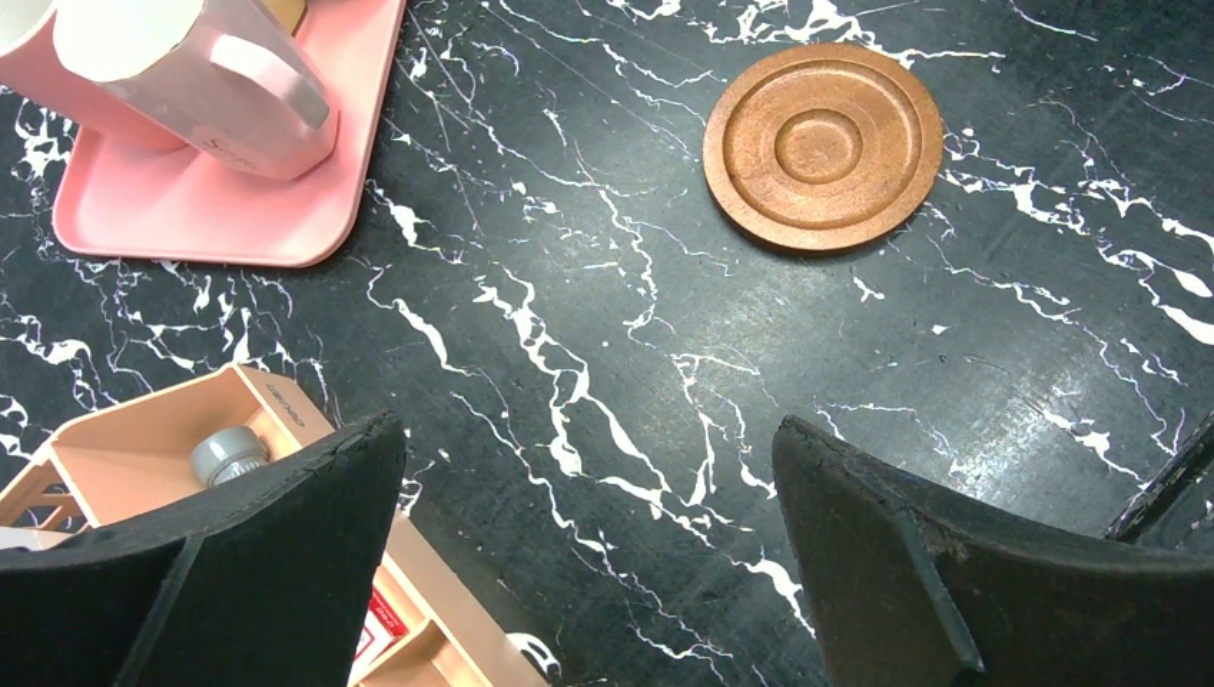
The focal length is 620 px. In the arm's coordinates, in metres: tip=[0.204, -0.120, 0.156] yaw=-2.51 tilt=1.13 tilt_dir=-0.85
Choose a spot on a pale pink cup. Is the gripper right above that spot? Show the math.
Pale pink cup: pixel (36, 75)
Going straight down, the gripper lands at: (652, 460)
Offset right in the image ≈ -0.298 m
Offset up in the image ≈ 0.191 m
Image right, in the arm's axes = (cos(yaw), sin(yaw)) = (cos(-2.51), sin(-2.51)) = (-0.807, -0.590)
Image up, in the arm's axes = (-sin(yaw), cos(yaw)) = (0.590, -0.807)
Move = offset right × image right + offset up × image up = -0.298 × (-0.807, -0.590) + 0.191 × (0.590, -0.807) = (0.353, 0.022) m
Target = tip + move = (0.204, -0.120) + (0.353, 0.022) = (0.557, -0.098) m
Distance to move = √(0.353² + 0.022²) = 0.354 m
Lined up (within 0.02 m)? 0.354 ≥ 0.02, so no
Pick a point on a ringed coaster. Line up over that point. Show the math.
Ringed coaster: pixel (823, 135)
Going straight down, the gripper lands at: (652, 460)
Offset right in the image ≈ 0.087 m
Offset up in the image ≈ 0.153 m
Image right, in the arm's axes = (cos(yaw), sin(yaw)) = (cos(-2.51), sin(-2.51)) = (-0.807, -0.590)
Image up, in the arm's axes = (-sin(yaw), cos(yaw)) = (0.590, -0.807)
Move = offset right × image right + offset up × image up = 0.087 × (-0.807, -0.590) + 0.153 × (0.590, -0.807) = (0.020, -0.175) m
Target = tip + move = (0.204, -0.120) + (0.020, -0.175) = (0.224, -0.295) m
Distance to move = √(0.020² + (-0.175)²) = 0.176 m
Lined up before moving (within 0.02 m)? 0.176 ≥ 0.02, so no
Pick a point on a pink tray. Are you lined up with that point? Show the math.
Pink tray: pixel (162, 206)
Going straight down, the gripper lands at: (652, 460)
Offset right in the image ≈ -0.309 m
Offset up in the image ≈ 0.163 m
Image right, in the arm's axes = (cos(yaw), sin(yaw)) = (cos(-2.51), sin(-2.51)) = (-0.807, -0.590)
Image up, in the arm's axes = (-sin(yaw), cos(yaw)) = (0.590, -0.807)
Move = offset right × image right + offset up × image up = -0.309 × (-0.807, -0.590) + 0.163 × (0.590, -0.807) = (0.346, 0.051) m
Target = tip + move = (0.204, -0.120) + (0.346, 0.051) = (0.550, -0.069) m
Distance to move = √(0.346² + 0.051²) = 0.350 m
Lined up (within 0.02 m)? 0.350 ≥ 0.02, so no
